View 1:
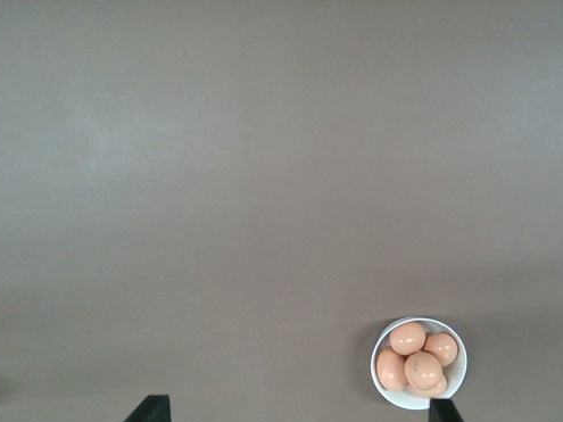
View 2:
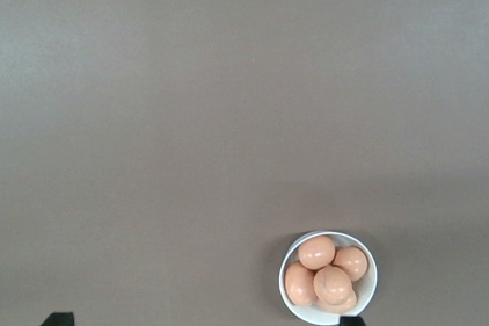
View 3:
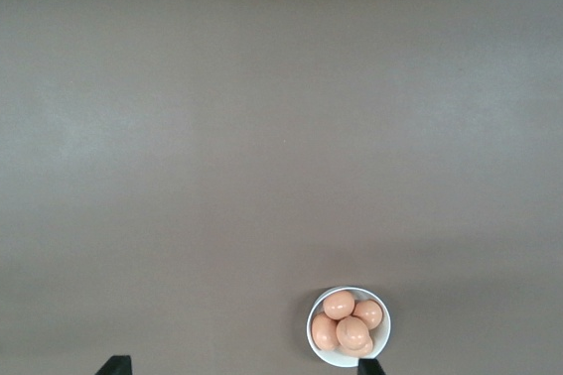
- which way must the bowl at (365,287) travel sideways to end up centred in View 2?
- left
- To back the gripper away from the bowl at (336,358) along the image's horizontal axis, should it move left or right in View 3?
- left
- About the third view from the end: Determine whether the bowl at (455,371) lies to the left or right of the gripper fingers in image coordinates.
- right
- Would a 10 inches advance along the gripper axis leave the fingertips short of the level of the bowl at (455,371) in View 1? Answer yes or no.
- yes
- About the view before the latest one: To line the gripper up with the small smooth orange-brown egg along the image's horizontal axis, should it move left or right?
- right
